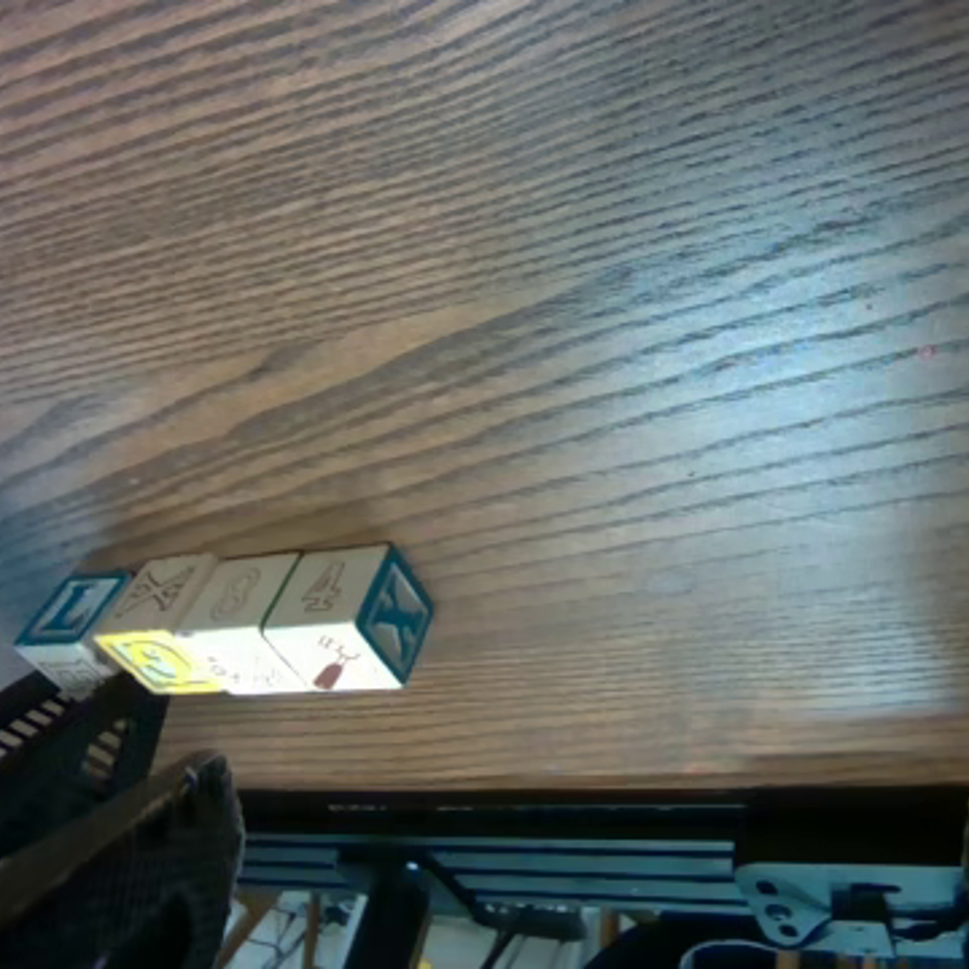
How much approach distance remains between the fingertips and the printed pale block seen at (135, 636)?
14 cm.
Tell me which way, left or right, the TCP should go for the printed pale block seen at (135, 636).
Left.
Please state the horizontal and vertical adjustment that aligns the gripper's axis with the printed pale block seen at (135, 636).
Left by 13 cm and down by 7 cm.
